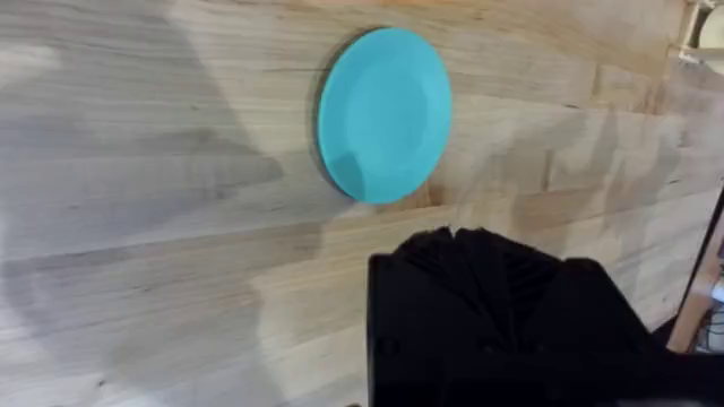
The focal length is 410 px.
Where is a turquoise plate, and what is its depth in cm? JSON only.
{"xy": [386, 102], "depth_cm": 27.3}
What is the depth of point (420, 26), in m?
0.279
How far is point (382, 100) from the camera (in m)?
0.271
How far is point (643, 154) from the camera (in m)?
0.572
